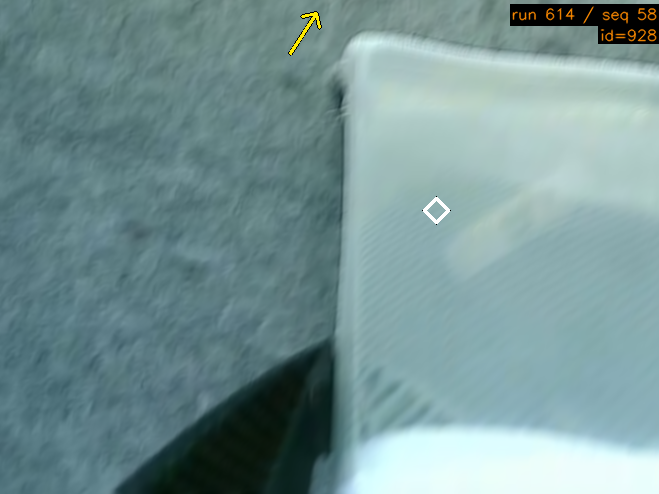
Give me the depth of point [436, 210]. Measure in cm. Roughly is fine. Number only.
24
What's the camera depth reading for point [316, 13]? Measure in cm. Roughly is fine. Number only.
27
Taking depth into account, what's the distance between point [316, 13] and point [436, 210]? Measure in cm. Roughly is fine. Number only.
9
